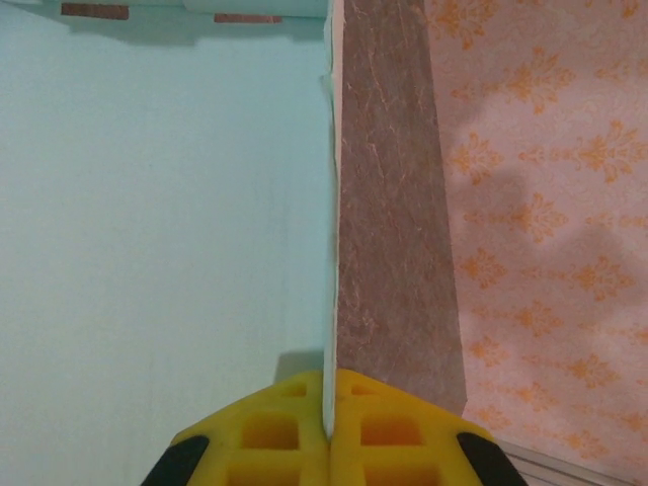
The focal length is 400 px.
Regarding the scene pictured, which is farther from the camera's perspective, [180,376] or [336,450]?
[180,376]

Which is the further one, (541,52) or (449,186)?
(449,186)

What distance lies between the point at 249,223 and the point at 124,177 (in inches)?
1.82

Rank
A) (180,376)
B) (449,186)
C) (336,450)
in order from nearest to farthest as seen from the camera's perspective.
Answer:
1. (336,450)
2. (180,376)
3. (449,186)

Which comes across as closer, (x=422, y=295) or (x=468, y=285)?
(x=422, y=295)

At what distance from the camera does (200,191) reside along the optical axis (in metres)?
0.145

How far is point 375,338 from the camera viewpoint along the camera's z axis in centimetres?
33.6

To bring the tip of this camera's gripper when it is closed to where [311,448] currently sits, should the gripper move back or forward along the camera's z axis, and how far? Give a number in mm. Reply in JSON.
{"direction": "back", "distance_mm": 32}

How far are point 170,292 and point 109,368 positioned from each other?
0.032 metres

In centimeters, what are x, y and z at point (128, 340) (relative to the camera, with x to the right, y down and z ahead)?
(-7.0, 3.5, 13.7)

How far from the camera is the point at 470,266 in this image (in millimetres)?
501

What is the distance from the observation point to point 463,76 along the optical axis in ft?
1.287

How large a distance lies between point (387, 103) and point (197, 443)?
30.8 cm

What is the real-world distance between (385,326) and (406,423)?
287 mm

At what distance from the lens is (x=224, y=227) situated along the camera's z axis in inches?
5.69

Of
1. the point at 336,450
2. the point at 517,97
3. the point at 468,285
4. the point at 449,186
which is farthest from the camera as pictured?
the point at 468,285

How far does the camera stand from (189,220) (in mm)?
143

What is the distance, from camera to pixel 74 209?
13.2 centimetres

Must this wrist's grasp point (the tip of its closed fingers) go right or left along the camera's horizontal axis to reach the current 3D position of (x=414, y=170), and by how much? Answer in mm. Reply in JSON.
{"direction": "right", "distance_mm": 83}

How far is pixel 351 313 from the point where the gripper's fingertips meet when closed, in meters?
0.210

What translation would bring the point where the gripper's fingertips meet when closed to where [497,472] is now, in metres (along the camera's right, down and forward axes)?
(0.023, -0.003, -0.038)

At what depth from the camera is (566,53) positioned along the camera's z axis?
34.1 cm

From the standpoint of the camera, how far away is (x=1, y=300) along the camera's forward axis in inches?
4.69

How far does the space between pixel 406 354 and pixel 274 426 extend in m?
0.348

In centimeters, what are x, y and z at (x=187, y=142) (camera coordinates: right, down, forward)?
(-5.2, -3.6, 14.5)

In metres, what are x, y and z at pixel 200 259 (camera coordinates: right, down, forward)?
(-0.046, 0.007, 0.143)

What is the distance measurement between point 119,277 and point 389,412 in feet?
0.353
